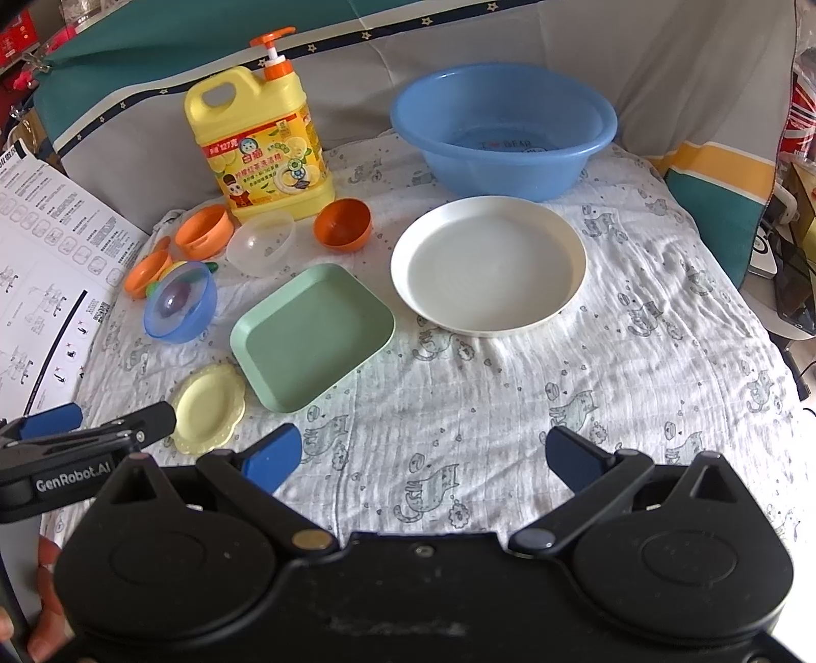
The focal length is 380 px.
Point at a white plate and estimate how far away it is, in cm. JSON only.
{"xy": [488, 265], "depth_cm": 36.7}
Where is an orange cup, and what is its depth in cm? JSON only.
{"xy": [341, 226], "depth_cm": 42.0}
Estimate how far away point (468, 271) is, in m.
0.37
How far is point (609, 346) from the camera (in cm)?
29.2
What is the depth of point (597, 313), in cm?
31.3
